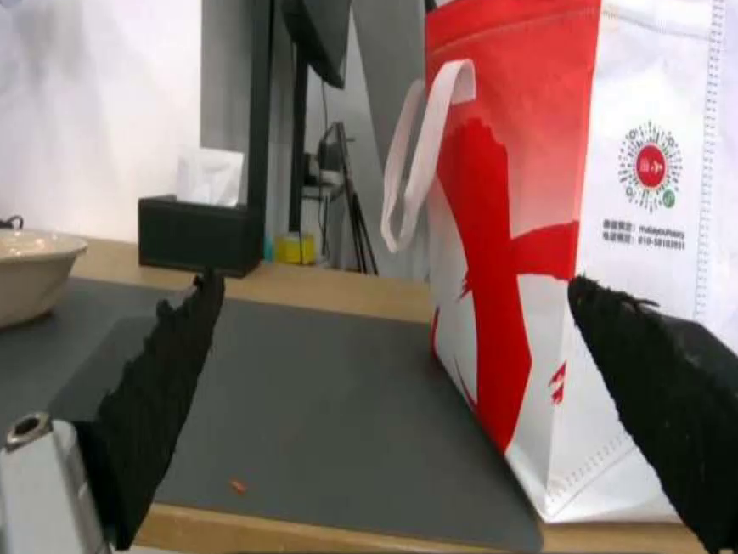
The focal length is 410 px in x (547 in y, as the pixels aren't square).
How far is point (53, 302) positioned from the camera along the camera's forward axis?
496 mm

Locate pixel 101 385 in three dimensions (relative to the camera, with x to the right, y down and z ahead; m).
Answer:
(-0.047, 0.014, 0.071)

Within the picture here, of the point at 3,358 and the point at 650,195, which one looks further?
the point at 3,358

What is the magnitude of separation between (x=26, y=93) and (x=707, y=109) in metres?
1.165

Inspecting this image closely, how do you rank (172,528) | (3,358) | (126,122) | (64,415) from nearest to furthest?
(64,415) < (172,528) < (3,358) < (126,122)

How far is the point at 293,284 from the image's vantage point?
30.88 inches

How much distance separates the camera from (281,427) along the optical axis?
35.9 cm

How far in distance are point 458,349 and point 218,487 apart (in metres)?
0.216

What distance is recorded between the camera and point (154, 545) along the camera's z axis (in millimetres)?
267

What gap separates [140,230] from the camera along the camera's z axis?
74.8cm

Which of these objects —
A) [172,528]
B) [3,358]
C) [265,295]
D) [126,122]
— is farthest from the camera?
[126,122]

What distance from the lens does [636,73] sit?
0.270 m

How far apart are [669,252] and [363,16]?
1.806m

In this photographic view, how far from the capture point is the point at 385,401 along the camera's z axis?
42.0cm

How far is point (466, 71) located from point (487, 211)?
81mm

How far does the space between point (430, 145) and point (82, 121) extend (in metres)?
0.897

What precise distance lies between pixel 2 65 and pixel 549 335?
3.782 feet

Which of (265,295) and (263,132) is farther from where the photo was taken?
(263,132)

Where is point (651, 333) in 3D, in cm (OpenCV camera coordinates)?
(6.0, 0.9, 8.8)

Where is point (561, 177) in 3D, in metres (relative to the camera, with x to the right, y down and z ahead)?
(0.128, -0.050, 0.275)

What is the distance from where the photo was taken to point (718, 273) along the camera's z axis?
0.909ft

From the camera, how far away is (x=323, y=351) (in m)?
0.510

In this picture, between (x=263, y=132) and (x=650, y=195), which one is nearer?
(x=650, y=195)
